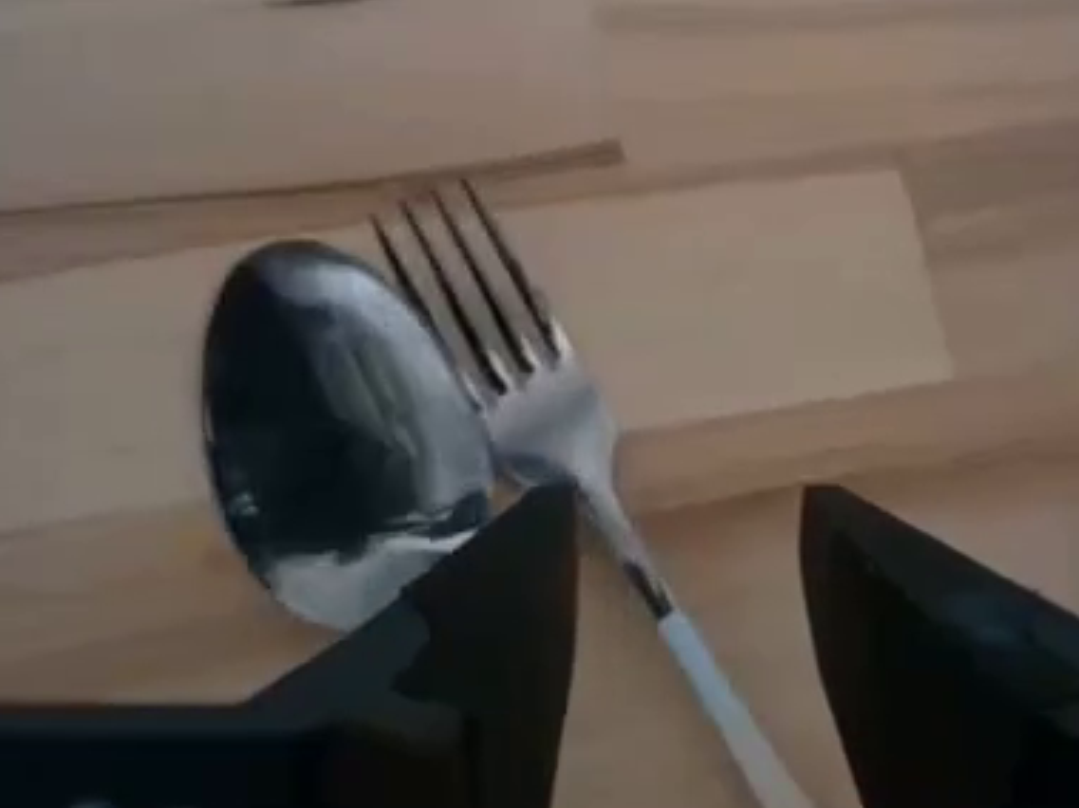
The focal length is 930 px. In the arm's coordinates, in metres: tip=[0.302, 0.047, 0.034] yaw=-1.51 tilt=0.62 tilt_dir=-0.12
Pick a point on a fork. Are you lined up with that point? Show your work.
Fork: at (553, 431)
Going straight down, the gripper lands at: (648, 555)
Offset right in the image ≈ -0.016 m
Offset up in the image ≈ 0.020 m
Image right, in the arm's axes = (cos(yaw), sin(yaw)) = (cos(-1.51), sin(-1.51)) = (0.061, -0.998)
Image up, in the arm's axes = (-sin(yaw), cos(yaw)) = (0.998, 0.061)
Move = offset right × image right + offset up × image up = -0.016 × (0.061, -0.998) + 0.020 × (0.998, 0.061) = (0.019, 0.017) m
New position = tip + move = (0.302, 0.047) + (0.019, 0.017) = (0.321, 0.064) m
Length of the move = √(0.019² + 0.017²) = 0.025 m
Lined up (within 0.02 m)? 0.025 ≥ 0.02, so no
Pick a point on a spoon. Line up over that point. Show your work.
Spoon: at (334, 442)
Going straight down, the gripper lands at: (648, 555)
Offset right in the image ≈ -0.048 m
Offset up in the image ≈ 0.014 m
Image right, in the arm's axes = (cos(yaw), sin(yaw)) = (cos(-1.51), sin(-1.51)) = (0.061, -0.998)
Image up, in the arm's axes = (-sin(yaw), cos(yaw)) = (0.998, 0.061)
Move = offset right × image right + offset up × image up = -0.048 × (0.061, -0.998) + 0.014 × (0.998, 0.061) = (0.011, 0.049) m
New position = tip + move = (0.302, 0.047) + (0.011, 0.049) = (0.313, 0.096) m
Length of the move = √(0.011² + 0.049²) = 0.050 m
Lined up to begin with (within 0.02 m)? 0.050 ≥ 0.02, so no
